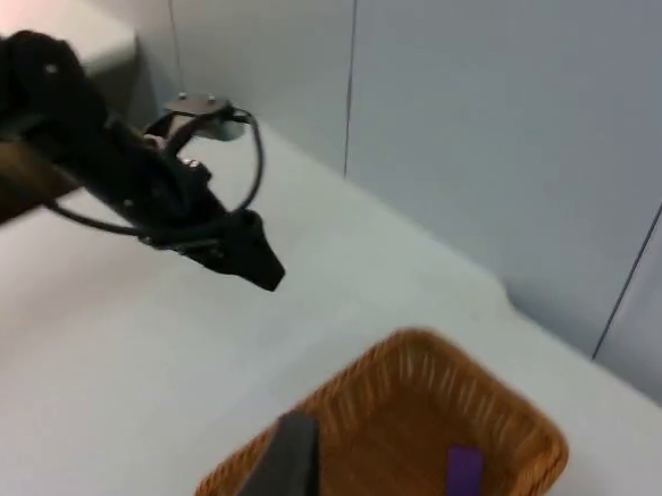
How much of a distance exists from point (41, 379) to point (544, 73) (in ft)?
1.973

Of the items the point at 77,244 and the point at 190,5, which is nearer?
the point at 77,244

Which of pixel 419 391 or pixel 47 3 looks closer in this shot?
pixel 419 391

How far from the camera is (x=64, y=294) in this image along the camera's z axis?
831mm

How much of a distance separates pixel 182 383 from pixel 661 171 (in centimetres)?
51.4

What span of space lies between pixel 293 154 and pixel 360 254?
0.811ft

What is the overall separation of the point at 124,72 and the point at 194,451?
84.9 centimetres

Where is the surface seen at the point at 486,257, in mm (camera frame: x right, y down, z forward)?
(191, 11, 853)

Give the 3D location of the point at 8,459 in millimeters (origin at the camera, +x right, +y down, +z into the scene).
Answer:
(-310, 204, 662)

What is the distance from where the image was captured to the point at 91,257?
2.901 feet

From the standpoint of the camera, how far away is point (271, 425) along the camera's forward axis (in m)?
0.697

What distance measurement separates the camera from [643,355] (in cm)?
74.3

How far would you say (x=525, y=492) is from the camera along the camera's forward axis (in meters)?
0.585

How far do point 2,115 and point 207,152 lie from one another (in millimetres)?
639

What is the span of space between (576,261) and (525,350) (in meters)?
0.116

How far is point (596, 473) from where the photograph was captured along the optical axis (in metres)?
0.671

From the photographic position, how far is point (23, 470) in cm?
65.3

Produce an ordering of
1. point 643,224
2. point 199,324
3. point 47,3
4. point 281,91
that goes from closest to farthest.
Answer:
point 643,224 < point 199,324 < point 281,91 < point 47,3

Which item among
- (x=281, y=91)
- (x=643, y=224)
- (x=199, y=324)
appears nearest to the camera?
(x=643, y=224)

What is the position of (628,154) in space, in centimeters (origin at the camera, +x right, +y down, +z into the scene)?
(27.5, -8.6, 65.4)

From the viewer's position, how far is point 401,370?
2.351 ft

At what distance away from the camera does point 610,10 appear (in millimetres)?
607

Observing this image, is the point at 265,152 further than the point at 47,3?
No
